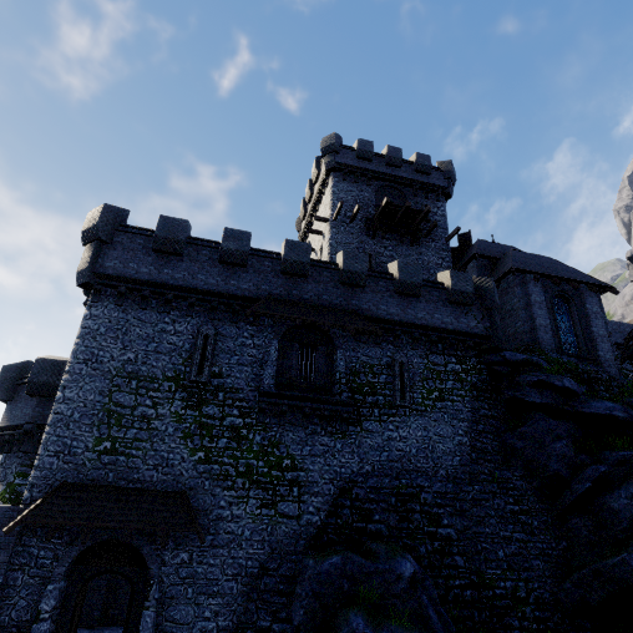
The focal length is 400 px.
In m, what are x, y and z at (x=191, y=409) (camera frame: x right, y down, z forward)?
(-5.18, 3.83, 16.25)

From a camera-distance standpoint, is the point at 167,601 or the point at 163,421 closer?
the point at 167,601

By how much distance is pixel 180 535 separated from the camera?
14.3m

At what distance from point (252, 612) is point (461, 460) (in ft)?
35.0

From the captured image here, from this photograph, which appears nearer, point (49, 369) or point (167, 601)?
point (167, 601)

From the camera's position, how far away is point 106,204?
18248mm

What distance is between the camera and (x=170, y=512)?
14.1 metres

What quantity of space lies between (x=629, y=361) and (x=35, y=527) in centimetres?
4891

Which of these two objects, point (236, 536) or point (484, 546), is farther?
point (484, 546)

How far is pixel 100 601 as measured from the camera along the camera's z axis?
1717 cm

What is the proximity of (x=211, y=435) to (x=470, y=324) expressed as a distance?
1408cm

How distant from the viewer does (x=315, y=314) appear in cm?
1851

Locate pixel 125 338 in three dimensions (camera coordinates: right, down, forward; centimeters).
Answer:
(-817, 93, 1682)

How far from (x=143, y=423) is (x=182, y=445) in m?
1.78

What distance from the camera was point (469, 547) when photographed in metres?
16.1

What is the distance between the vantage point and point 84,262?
57.3ft

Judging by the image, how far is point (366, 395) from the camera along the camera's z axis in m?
18.4

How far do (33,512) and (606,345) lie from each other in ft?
92.5

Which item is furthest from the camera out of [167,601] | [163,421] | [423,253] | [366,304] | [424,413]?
[423,253]

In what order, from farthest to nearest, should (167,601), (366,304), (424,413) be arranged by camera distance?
(366,304) > (424,413) > (167,601)

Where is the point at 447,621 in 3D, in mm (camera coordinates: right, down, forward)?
(4582, 10644, 13725)

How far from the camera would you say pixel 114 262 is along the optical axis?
17.7 meters

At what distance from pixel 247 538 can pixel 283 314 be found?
907cm
